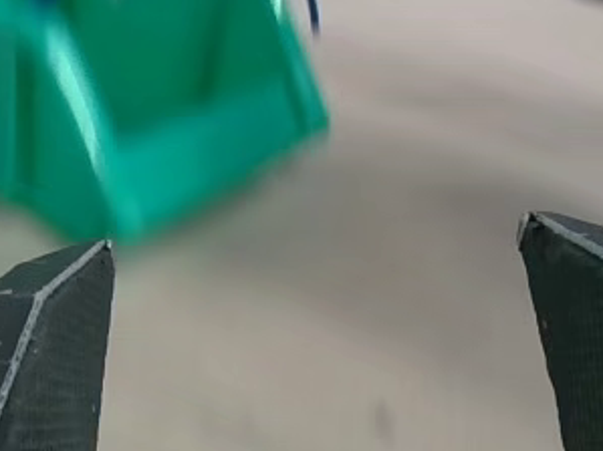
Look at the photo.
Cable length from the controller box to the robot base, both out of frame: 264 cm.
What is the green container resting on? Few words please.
a pale, flat surface
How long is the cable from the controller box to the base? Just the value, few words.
264 cm
Relative to the point at x=23, y=280, how far back does the bin located at x=146, y=141 sit (centimetres)?
The range offset of the bin located at x=146, y=141 beyond the point at x=23, y=280 is 17.2 cm.
From this vantage point, how far off is the point at x=204, y=1 (centimetres)?
The point at x=204, y=1 has a depth from the camera of 31.1 cm.
I'm trying to figure out if the point at x=85, y=222 or the point at x=3, y=433 is closer to the camera. Which?
Depth-wise, of the point at x=85, y=222 and the point at x=3, y=433, the nearer is the point at x=3, y=433.
Which one is farther, camera-wise: the point at x=53, y=379 or the point at x=243, y=113?
Between the point at x=53, y=379 and the point at x=243, y=113, the greater distance from the camera belongs to the point at x=243, y=113.
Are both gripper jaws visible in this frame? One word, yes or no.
Yes
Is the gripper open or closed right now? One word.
Open
